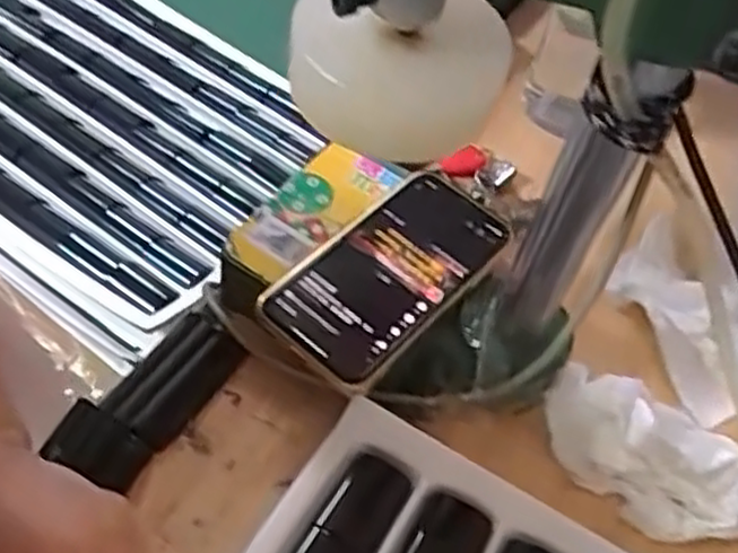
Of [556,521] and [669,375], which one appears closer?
[556,521]

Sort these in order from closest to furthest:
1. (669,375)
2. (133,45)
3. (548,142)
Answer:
(669,375) < (548,142) < (133,45)

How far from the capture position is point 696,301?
0.50 meters

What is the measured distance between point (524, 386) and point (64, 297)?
1.556 ft

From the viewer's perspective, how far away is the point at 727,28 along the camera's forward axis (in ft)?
0.87

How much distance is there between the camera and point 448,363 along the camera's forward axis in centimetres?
45.4

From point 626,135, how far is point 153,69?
2.366 feet

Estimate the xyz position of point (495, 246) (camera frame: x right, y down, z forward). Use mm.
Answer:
(74, -18, 477)

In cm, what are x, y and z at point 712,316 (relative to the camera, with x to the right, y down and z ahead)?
(20.8, 2.4, 49.1)

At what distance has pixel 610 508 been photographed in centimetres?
44.6

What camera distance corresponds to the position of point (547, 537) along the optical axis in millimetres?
410

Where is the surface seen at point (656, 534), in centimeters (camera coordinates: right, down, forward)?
(15.3, 13.8, 43.3)

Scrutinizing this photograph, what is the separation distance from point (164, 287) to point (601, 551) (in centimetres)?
47.0

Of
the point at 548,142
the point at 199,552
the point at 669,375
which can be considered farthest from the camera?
the point at 548,142

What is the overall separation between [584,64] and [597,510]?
365 millimetres

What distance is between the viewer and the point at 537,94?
0.65m

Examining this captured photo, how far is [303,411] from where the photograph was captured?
0.46 metres

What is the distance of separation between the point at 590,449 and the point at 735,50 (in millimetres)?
251

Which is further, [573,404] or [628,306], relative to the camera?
[628,306]

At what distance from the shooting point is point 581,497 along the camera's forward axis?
44.9 centimetres

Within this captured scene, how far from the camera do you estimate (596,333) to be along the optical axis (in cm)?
54.2

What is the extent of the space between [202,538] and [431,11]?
27.5 cm

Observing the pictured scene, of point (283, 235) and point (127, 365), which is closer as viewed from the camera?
point (283, 235)
